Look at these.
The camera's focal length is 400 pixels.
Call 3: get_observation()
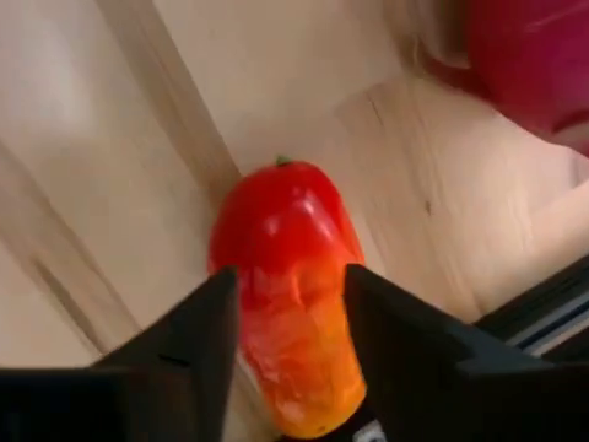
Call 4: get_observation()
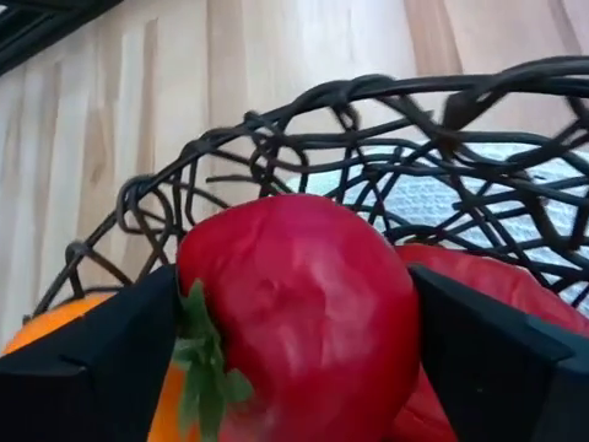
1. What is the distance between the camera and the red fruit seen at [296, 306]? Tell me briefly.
Its depth is about 83 mm.
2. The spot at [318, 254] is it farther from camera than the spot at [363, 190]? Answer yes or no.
No
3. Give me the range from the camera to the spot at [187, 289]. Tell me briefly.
That's 95 mm.
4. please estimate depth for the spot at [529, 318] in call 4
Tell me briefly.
The depth is 80 mm.
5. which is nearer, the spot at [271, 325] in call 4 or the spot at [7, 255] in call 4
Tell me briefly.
It's the spot at [271, 325] in call 4.
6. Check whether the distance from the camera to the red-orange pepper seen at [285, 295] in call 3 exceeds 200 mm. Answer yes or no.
No
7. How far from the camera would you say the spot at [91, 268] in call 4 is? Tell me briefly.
Its depth is about 307 mm.
